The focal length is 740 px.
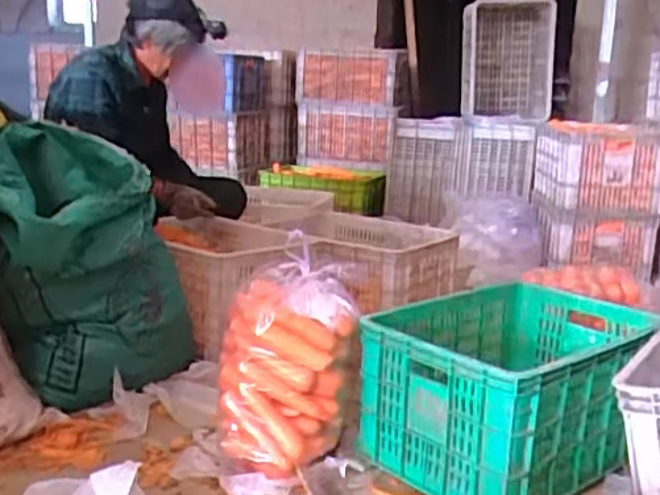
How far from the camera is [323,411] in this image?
1243 millimetres

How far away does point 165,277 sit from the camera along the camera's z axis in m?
1.574

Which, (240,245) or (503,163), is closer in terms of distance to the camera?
(240,245)

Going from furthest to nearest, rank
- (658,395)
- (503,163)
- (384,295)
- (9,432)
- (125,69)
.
(503,163) → (125,69) → (384,295) → (9,432) → (658,395)

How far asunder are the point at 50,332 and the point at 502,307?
0.906 metres

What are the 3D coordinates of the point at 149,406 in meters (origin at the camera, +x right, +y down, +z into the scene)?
(-0.363, 0.319, 1.486)

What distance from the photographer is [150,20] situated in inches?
82.83

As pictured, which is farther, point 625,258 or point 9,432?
point 625,258

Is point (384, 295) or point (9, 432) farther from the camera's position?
point (384, 295)

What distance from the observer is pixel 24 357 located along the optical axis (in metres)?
1.450

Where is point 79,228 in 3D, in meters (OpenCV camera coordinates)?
(-0.451, -0.034, 1.330)

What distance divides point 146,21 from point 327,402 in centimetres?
136.9

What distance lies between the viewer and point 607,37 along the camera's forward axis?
105.41 inches

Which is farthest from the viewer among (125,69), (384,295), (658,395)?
(125,69)

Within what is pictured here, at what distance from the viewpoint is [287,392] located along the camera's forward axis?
1231mm

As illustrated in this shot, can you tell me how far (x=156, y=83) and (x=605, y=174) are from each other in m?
1.407

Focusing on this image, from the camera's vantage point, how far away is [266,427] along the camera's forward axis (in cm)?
122.8

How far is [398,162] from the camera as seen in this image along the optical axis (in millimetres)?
2923

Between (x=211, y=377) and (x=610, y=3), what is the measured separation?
1.896 metres

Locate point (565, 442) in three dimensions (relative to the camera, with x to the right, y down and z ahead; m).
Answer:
(0.377, 0.313, 1.183)

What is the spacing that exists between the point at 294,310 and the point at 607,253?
1503 mm

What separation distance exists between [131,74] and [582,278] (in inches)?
53.00

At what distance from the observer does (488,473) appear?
1.099m
